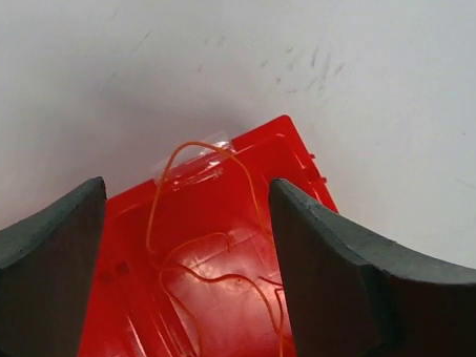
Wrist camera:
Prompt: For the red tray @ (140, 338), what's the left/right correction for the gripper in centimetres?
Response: The lateral move that lines the hand up with the red tray @ (140, 338) is 2.4 cm to the left.

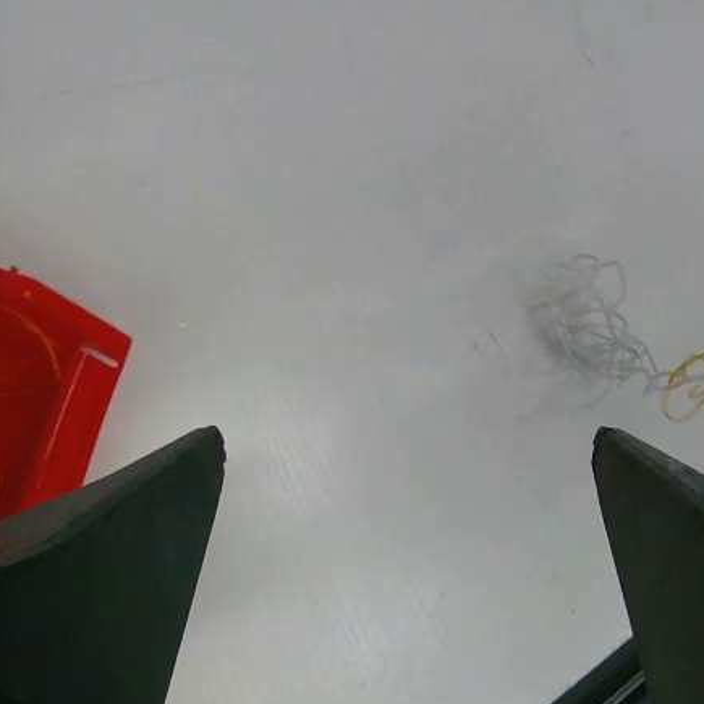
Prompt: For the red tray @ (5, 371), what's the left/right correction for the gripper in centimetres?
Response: The lateral move that lines the hand up with the red tray @ (5, 371) is 19.2 cm to the left.

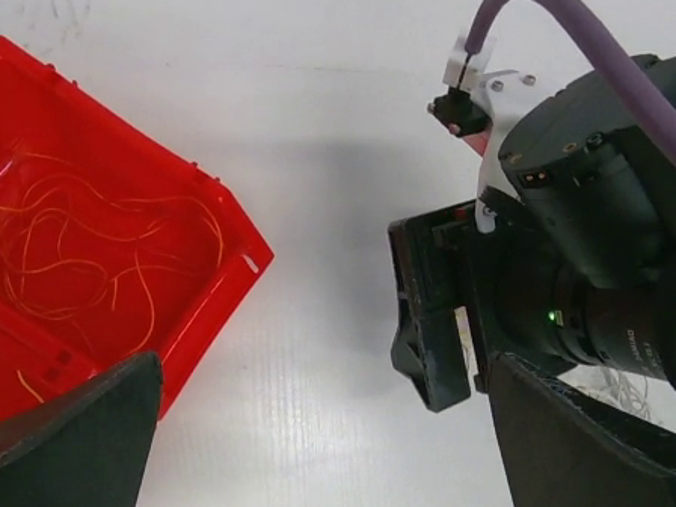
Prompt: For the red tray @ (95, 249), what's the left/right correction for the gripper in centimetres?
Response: The lateral move that lines the hand up with the red tray @ (95, 249) is 14.0 cm to the left.

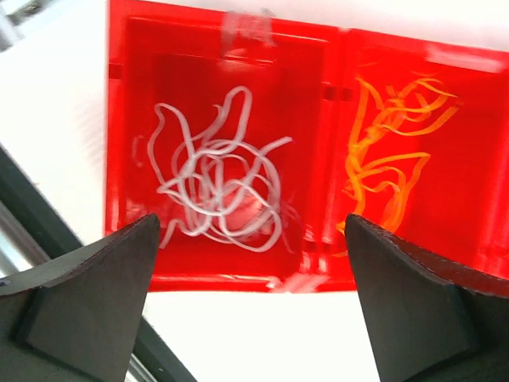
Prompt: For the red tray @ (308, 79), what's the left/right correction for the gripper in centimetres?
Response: The lateral move that lines the hand up with the red tray @ (308, 79) is 3.2 cm to the right.

